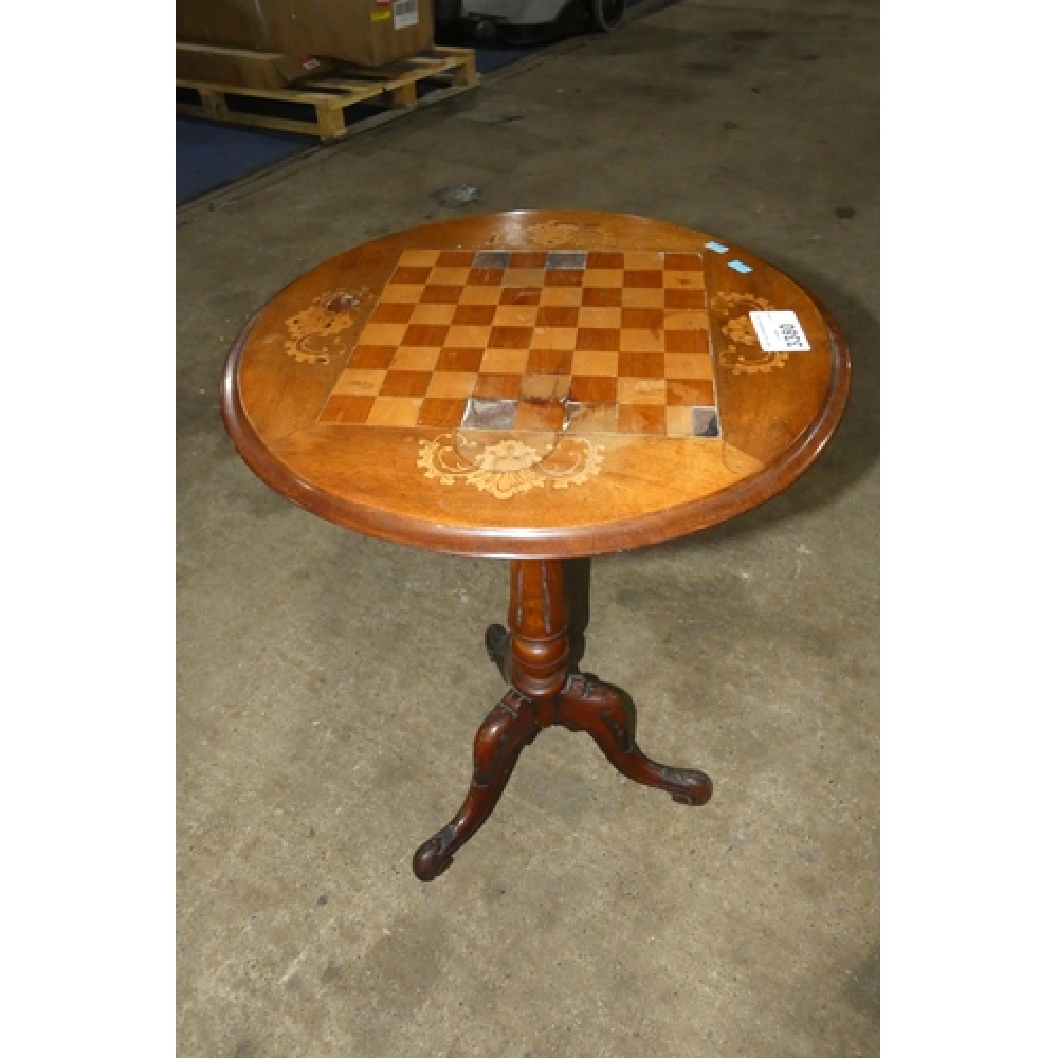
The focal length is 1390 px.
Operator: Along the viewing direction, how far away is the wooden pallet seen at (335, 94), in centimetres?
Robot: around 329.2 cm
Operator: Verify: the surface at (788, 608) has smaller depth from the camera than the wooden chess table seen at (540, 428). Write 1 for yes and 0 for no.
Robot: 0
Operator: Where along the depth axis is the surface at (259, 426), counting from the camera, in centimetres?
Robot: around 126.2 cm
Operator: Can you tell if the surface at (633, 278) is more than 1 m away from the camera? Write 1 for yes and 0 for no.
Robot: 1
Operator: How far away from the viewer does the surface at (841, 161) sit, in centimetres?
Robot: around 312.9 cm
